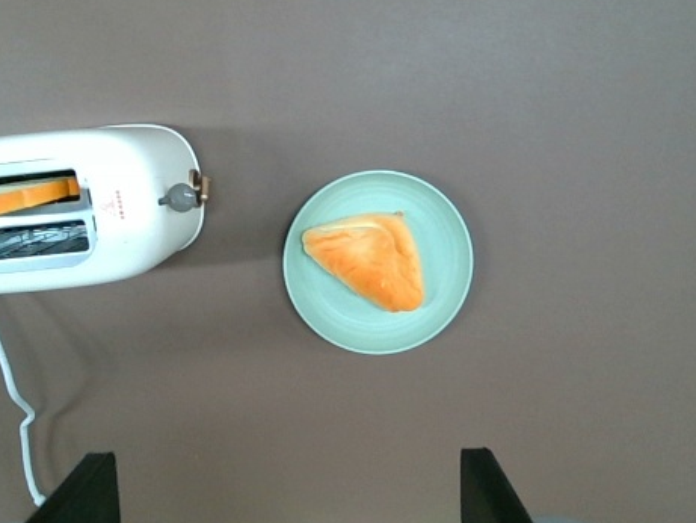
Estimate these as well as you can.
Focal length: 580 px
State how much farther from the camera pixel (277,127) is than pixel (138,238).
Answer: 13.7 centimetres
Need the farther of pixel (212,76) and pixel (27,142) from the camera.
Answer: Pixel (212,76)
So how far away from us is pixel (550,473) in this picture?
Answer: 69.2 centimetres
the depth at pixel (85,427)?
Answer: 67.9 centimetres
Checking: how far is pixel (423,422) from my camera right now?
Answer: 67.8 centimetres
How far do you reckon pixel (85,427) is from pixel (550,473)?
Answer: 54.9 centimetres
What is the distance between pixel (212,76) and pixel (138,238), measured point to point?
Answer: 21.5 centimetres
